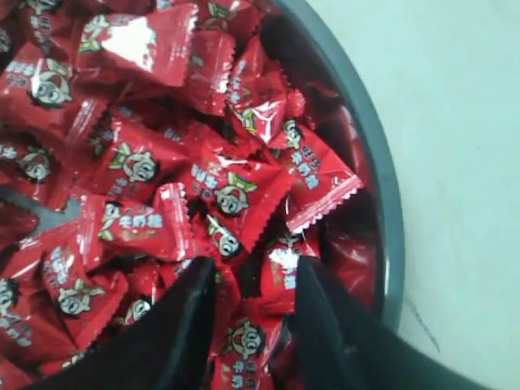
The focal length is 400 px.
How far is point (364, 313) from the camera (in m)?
0.085
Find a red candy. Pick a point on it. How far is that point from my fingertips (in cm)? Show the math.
Where the fingertips would meet: pixel (256, 284), depth ≈ 12.0 cm
Red candy: pixel (159, 36), depth ≈ 12.6 cm
Forward = object depth - fingertip depth = 12.6 - 12.0 = 0.6 cm
Right of the fingertips ≈ -3.0 cm
Down from the fingertips ≈ -7.6 cm
Straight-line distance = sqrt(forward^2 + right^2 + down^2) = sqrt(0.6^2 + (-3.0)^2 + (-7.6)^2) = 8.2 cm
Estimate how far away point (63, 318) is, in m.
0.138
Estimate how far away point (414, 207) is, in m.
0.174
